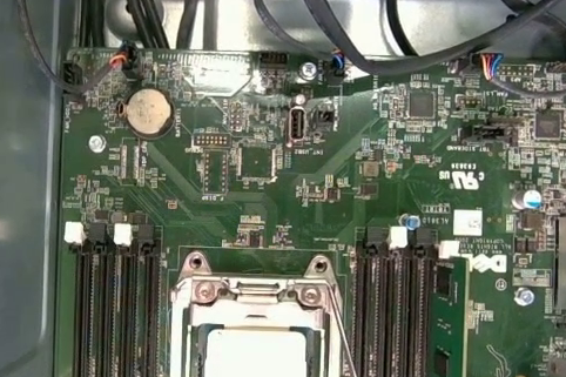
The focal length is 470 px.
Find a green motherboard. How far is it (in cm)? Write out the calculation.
Pixel: (242, 167)
Opposite edges: (57, 265), (556, 272)
Apparent size = √((556 - 57)² + (272 - 265)²) = 499 px
True size ≈ 22.5 cm
Distance = focal length × true size / apparent size = 470 × 22.5 / 499 = 21.2 cm
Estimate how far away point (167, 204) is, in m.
0.210
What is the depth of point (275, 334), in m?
0.200
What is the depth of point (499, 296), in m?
0.209
